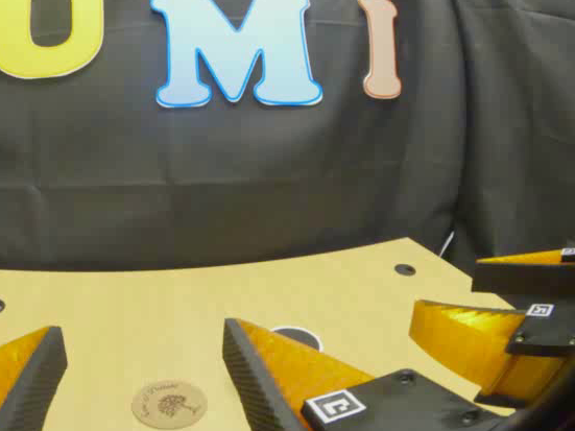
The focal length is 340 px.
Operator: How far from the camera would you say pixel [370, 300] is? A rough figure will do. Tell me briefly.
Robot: Pixel [370, 300] appears at a camera distance of 66 centimeters.
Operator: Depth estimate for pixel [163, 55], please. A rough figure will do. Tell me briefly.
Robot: Pixel [163, 55] is at a depth of 66 centimeters.
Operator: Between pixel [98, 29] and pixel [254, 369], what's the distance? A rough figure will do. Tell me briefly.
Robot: The real-world distance between pixel [98, 29] and pixel [254, 369] is approximately 84 centimeters.
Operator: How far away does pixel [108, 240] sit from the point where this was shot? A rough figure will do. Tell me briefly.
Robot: The depth of pixel [108, 240] is 71 centimeters.
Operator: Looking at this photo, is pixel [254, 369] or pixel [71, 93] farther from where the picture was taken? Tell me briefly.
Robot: Looking at pixel [254, 369] and pixel [71, 93], the one further back is pixel [71, 93].
